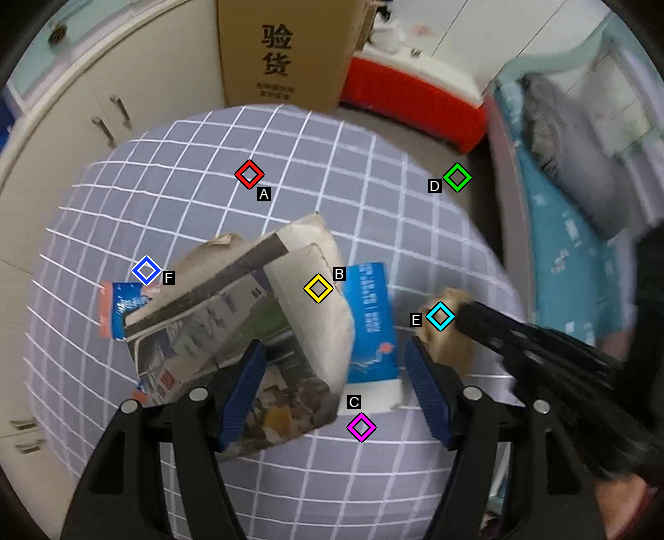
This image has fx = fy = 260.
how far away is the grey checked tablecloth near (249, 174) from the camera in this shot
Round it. 9 inches.
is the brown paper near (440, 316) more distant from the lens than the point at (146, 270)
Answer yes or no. No.
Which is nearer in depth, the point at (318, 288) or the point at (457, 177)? The point at (318, 288).
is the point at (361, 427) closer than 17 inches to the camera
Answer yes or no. Yes.
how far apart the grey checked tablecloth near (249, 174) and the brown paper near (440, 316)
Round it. 8 inches.
